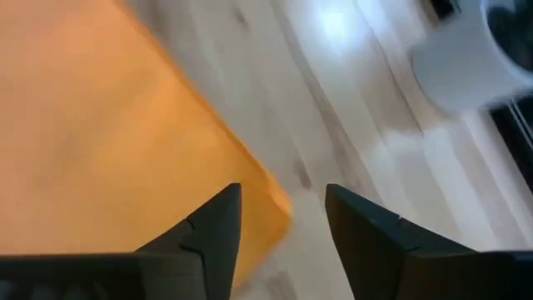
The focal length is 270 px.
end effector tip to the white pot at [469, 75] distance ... 246mm
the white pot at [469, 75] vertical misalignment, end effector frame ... 32mm up
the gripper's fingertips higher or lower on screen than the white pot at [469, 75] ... lower
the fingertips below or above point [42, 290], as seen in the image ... above
